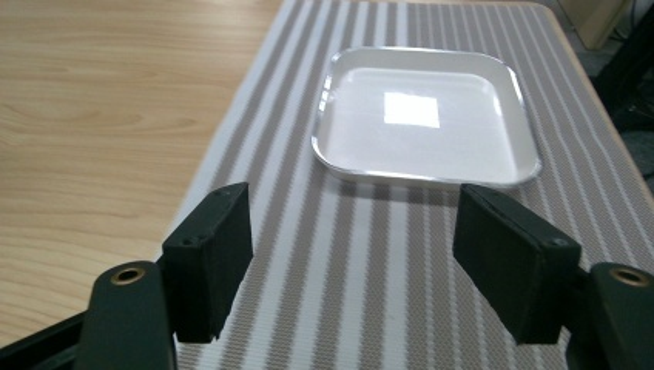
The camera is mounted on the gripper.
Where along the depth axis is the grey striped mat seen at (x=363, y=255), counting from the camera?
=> 19.9cm
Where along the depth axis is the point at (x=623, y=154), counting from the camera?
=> 24.0cm
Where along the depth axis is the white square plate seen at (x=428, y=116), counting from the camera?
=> 27.2cm
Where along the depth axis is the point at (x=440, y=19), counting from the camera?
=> 36.9cm
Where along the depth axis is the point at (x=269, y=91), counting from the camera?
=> 30.0cm
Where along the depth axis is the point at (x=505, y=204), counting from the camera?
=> 8.5cm
